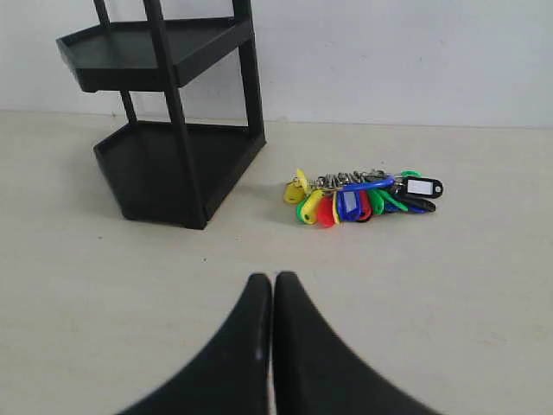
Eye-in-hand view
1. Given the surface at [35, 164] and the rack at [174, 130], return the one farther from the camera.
surface at [35, 164]
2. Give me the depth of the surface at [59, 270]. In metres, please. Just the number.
0.44
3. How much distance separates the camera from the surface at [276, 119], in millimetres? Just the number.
719
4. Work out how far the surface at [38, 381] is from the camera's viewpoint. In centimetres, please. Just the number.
33
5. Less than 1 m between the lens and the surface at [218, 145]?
yes
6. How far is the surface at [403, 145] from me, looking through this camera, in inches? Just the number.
24
